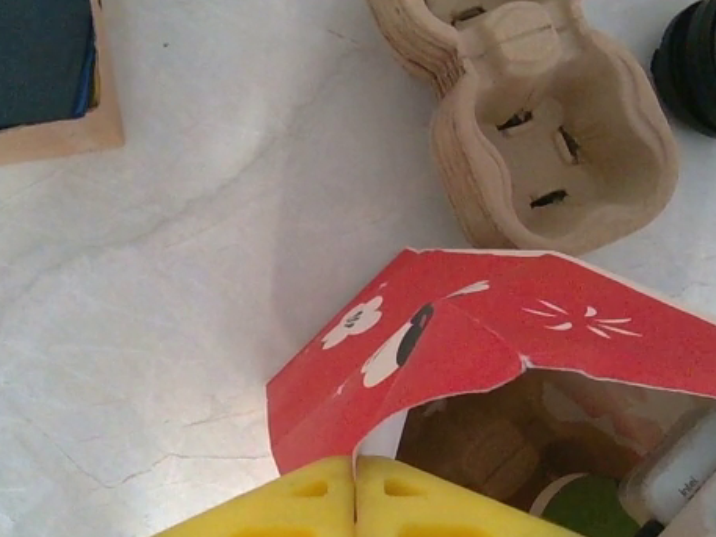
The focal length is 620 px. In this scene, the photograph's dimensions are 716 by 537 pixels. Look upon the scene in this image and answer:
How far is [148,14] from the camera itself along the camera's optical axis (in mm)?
347

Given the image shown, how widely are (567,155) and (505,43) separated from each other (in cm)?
7.7

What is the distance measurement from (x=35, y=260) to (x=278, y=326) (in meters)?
0.134

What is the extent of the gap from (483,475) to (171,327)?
0.183m

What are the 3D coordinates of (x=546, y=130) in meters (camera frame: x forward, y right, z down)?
(0.336, 0.103, -0.076)

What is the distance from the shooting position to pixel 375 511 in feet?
0.238

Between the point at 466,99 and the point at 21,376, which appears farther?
the point at 21,376

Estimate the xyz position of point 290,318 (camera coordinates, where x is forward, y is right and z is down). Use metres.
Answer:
(0.347, -0.038, 0.028)

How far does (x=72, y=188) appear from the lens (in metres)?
0.331

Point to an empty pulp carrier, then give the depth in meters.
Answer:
(516,99), 0.317 meters

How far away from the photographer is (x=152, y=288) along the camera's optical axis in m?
0.334

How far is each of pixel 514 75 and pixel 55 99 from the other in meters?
0.216

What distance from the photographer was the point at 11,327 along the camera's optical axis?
31.9cm

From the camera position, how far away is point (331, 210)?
357 millimetres

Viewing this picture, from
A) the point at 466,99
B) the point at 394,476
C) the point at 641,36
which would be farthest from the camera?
the point at 641,36

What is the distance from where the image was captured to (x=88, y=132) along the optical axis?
30.2 cm

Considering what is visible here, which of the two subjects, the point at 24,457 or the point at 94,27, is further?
the point at 24,457

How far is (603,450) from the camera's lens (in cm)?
33.1
